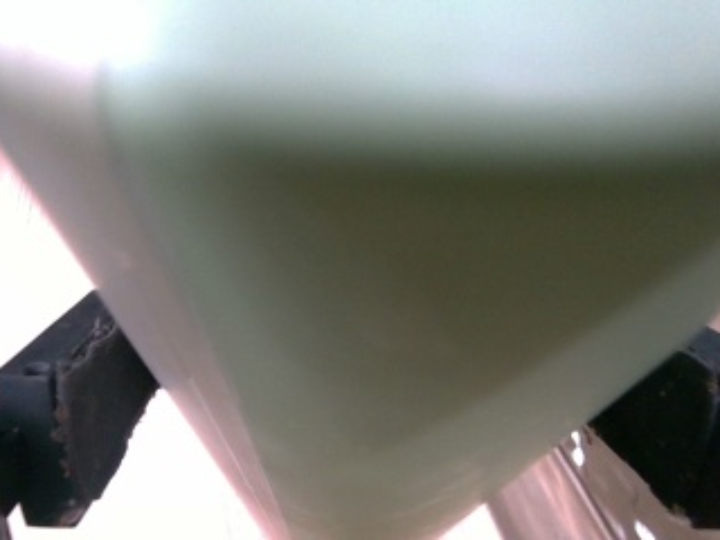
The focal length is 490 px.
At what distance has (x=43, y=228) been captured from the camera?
9.57 inches

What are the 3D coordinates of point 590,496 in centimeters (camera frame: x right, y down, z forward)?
(8.1, 8.0, 18.0)

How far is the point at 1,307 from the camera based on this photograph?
214mm

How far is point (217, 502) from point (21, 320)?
0.415 feet

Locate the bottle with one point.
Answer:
(428, 246)

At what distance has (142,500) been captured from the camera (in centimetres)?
16.9

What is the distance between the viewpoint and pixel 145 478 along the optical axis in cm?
17.4

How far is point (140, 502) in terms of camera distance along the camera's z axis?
0.553 feet

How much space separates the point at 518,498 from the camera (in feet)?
0.59

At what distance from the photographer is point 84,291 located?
223 mm

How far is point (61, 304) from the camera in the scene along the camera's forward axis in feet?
0.71

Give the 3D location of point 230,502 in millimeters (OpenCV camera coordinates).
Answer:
(-47, 84, 171)
